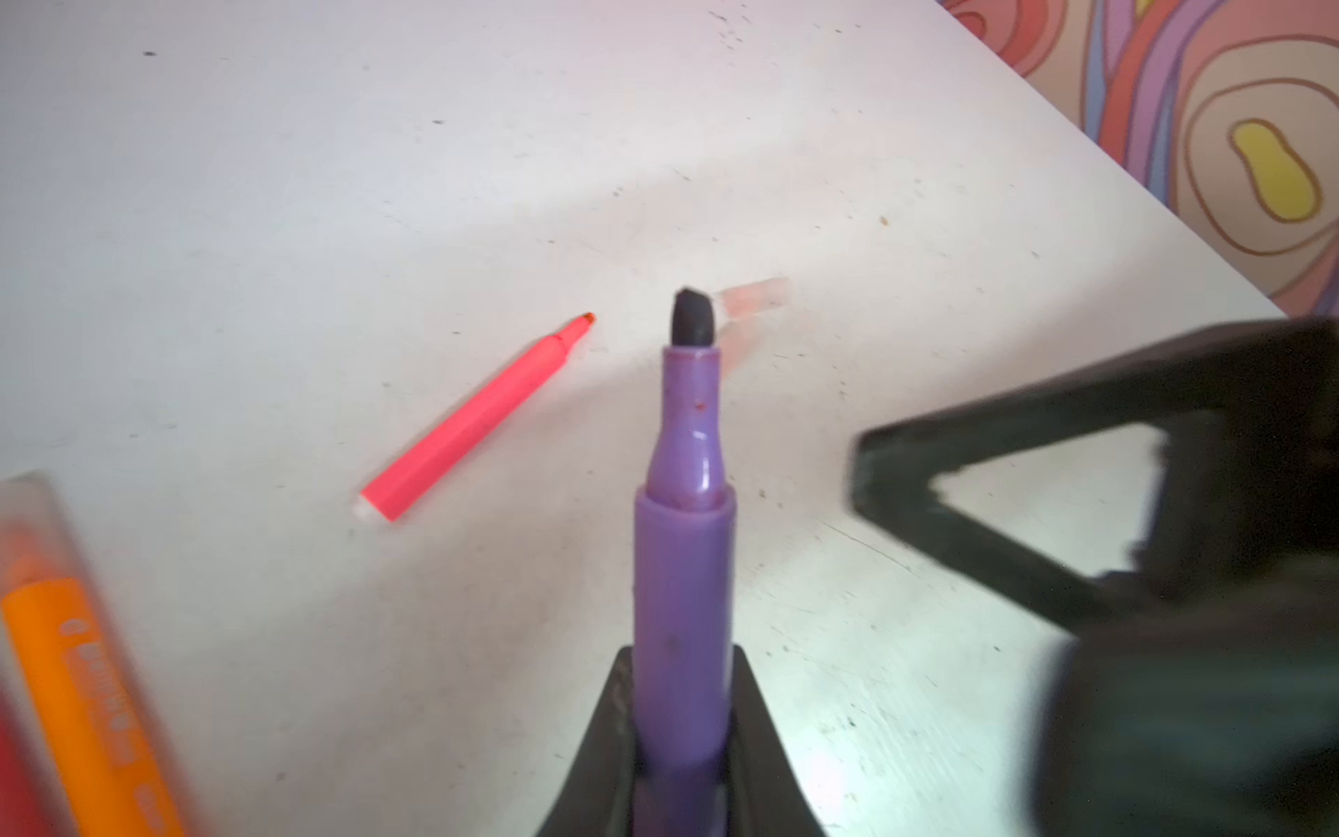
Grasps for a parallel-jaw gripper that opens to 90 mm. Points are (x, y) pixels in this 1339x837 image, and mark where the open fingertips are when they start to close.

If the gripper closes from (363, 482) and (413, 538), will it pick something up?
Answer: No

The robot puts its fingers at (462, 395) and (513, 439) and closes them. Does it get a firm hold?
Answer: Yes

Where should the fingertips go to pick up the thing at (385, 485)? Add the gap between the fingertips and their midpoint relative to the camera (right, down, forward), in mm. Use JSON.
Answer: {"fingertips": [[468, 380], [529, 435]], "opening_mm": 35, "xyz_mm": [-76, -1, 201]}

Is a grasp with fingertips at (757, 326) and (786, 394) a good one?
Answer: No

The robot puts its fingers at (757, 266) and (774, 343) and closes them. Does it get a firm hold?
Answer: Yes

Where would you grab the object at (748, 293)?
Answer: [[751, 273], [770, 336]]

